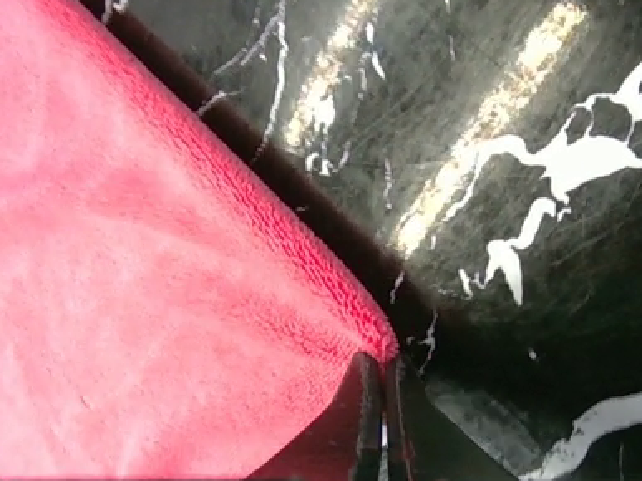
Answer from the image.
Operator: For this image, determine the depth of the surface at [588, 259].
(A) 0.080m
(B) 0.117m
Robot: (B) 0.117m
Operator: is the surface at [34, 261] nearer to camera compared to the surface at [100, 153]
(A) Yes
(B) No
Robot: (B) No
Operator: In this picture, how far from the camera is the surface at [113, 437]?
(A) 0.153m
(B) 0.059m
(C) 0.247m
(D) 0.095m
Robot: (C) 0.247m
